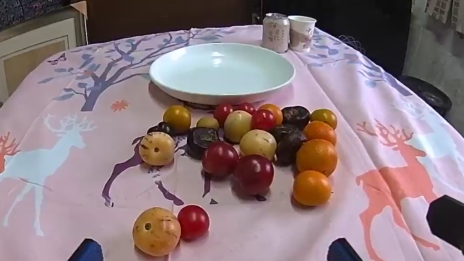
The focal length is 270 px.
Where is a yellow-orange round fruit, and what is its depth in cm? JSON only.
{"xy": [311, 186], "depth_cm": 25.8}
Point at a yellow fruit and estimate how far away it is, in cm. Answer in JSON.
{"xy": [157, 229], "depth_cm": 21.7}
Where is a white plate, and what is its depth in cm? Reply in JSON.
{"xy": [212, 73], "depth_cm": 50.4}
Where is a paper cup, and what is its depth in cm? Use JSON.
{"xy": [301, 25], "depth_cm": 57.4}
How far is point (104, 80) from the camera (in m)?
0.51
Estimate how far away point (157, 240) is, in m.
0.21
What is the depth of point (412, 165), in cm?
31.1
